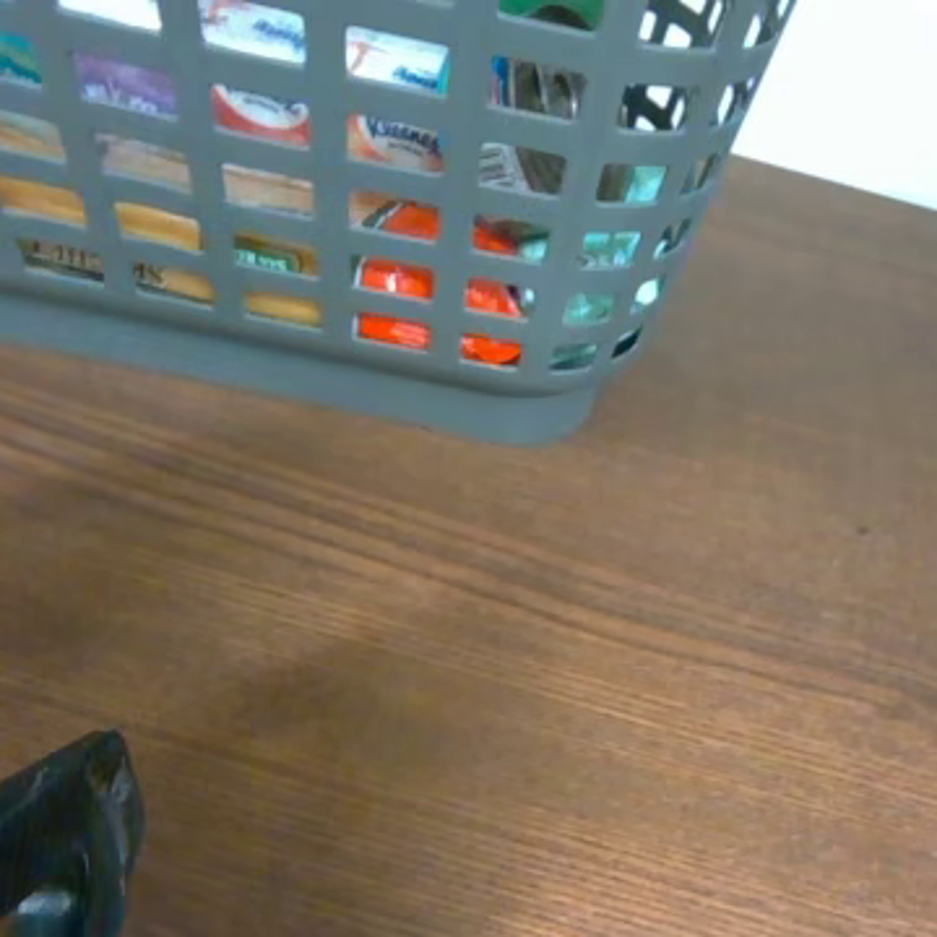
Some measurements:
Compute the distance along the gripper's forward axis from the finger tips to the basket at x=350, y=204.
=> 190 mm
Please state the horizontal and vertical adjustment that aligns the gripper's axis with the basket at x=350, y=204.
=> 69 mm to the left, 38 mm up
